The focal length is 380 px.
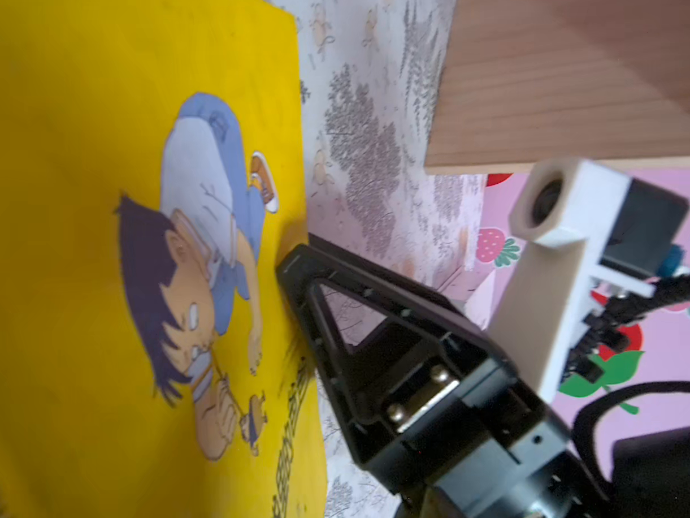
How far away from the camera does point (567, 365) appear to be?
17.2cm

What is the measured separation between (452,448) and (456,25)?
38.6cm

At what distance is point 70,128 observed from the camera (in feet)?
0.245

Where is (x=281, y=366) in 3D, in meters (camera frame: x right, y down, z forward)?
(-0.027, 0.042, 0.154)

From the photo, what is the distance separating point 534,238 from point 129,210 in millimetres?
144

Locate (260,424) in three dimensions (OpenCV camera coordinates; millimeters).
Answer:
(-33, 60, 140)

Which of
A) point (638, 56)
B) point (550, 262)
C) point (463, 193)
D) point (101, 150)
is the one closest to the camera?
point (101, 150)

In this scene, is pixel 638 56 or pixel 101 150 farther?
pixel 638 56

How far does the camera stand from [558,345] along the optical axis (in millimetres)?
148

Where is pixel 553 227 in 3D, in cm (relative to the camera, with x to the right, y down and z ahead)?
(7.5, -1.0, 15.0)

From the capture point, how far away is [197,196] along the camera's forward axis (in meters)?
0.109

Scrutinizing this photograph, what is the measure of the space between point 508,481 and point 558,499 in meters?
0.050

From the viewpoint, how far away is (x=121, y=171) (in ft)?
0.283

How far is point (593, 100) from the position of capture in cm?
32.4

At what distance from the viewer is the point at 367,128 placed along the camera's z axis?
0.247m

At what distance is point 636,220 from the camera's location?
15.0 cm

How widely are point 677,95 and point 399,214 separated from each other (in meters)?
0.199

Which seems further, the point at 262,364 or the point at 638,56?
the point at 638,56

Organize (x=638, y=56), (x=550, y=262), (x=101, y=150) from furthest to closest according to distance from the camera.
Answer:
(x=638, y=56)
(x=550, y=262)
(x=101, y=150)

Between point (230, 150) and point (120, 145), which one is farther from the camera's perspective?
point (230, 150)

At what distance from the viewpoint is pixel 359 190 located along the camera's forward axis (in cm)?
24.7

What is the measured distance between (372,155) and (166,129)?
0.176 metres
